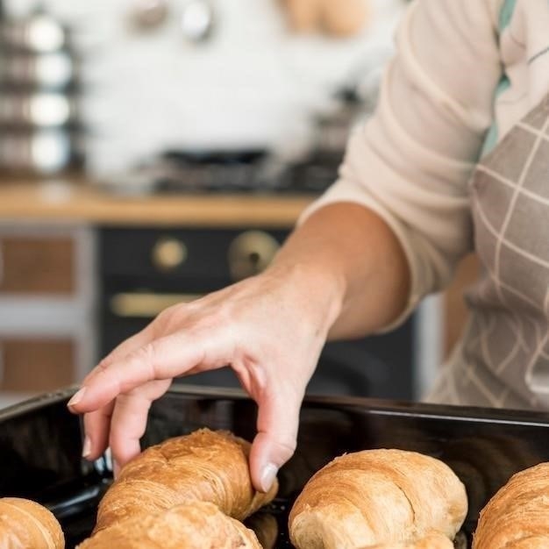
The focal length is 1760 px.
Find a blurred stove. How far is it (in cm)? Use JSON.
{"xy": [225, 174], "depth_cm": 328.7}
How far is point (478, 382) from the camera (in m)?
1.91
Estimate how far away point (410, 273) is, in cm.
198.3
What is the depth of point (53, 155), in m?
3.57
